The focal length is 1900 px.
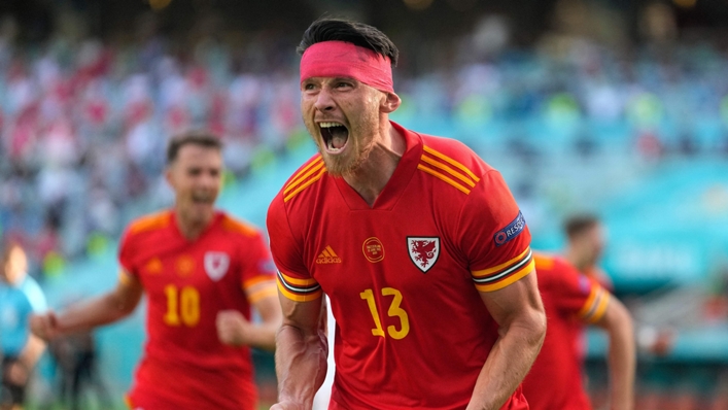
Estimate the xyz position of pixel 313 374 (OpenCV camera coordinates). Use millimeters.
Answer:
(-212, 712, 7984)

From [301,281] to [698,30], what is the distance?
122ft

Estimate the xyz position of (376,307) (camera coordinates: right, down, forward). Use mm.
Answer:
(49, 402, 7457)

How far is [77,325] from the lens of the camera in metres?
12.9

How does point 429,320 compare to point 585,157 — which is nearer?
point 429,320

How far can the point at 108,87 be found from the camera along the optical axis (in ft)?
142

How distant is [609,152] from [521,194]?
6.43 feet

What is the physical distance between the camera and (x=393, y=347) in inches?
295

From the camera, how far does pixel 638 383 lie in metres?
30.8

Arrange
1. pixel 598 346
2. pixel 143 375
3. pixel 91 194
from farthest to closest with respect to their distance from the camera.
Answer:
pixel 91 194 > pixel 598 346 > pixel 143 375

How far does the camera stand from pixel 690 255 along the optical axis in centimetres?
3075

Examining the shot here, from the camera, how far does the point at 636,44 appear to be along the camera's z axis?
4331cm

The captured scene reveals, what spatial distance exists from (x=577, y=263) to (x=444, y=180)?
288 inches

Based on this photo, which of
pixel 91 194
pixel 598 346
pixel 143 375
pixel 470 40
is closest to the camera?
pixel 143 375

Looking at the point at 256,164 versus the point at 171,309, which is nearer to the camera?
the point at 171,309

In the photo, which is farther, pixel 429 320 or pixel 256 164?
pixel 256 164

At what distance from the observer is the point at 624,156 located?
1284 inches

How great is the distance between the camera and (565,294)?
10742 millimetres

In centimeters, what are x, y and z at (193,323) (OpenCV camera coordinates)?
(-108, 75, 1202)

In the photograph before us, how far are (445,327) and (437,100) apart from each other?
30.7 meters

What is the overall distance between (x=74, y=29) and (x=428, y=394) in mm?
44288

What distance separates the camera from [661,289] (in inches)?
1214

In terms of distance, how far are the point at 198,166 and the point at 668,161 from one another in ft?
66.0
